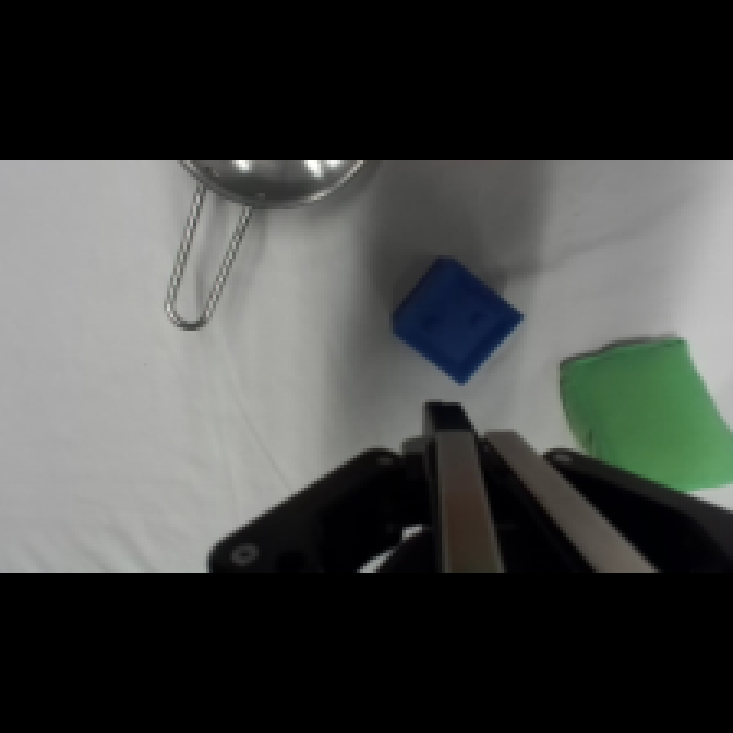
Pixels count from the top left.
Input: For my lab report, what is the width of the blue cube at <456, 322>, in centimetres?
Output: 5.8 cm, roughly.
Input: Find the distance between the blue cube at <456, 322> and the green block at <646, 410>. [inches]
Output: The distance is about 5.7 in.
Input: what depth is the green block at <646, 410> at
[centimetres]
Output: Approximately 26.0 cm.
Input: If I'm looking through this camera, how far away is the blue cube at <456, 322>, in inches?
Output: Maybe 9.2 in.
